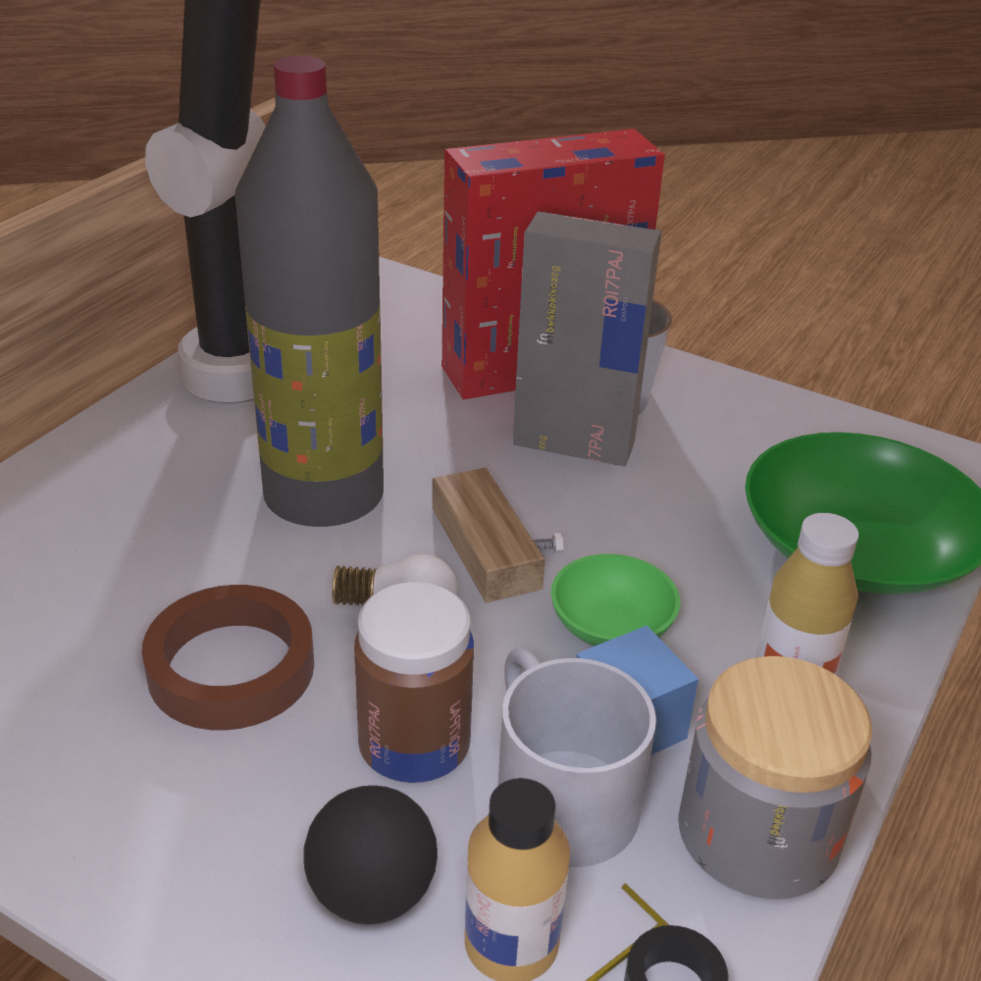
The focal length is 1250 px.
Determine whether the box located at (583, 335) is located at a distance greater than 160 cm from the camera. Reply YES or NO. -> NO
Find the depth of the block located at (488, 535). (Unit: cm) -> approximately 83.3 cm
the camera and the spot at (468, 33) less than 100 cm apart? Reply YES or NO. -> NO
Can you tell if the bowl located at (884, 500) is closer to the camera than the spot at (823, 726)? Reply YES or NO. -> NO
Is the spot at (177, 44) further away from the camera than the spot at (752, 936)? Reply YES or NO. -> YES
Let me check the distance from the bowl located at (884, 500) to the box located at (583, 335). (Unit: cm) -> approximately 25.3 cm
